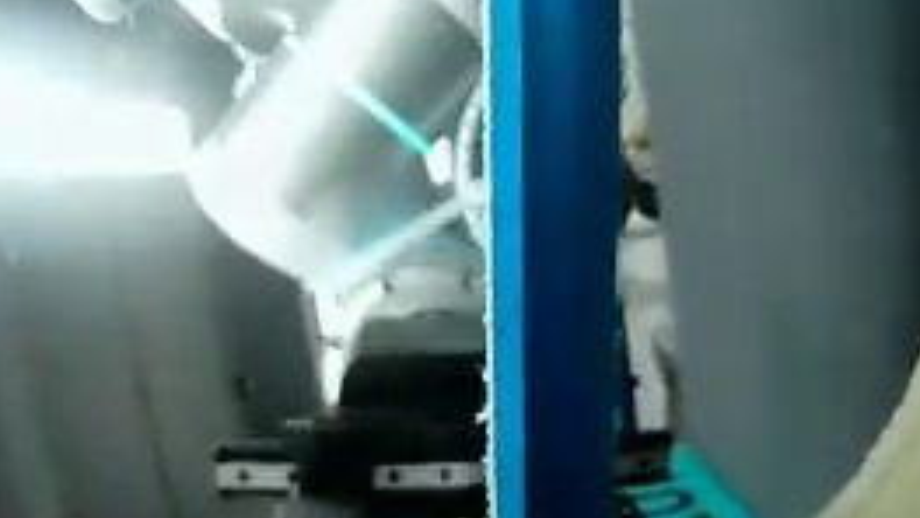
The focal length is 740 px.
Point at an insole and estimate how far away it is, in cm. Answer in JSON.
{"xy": [543, 201], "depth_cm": 6.8}
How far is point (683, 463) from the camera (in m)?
0.62
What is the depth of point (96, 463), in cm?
301.9
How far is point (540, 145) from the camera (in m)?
0.07
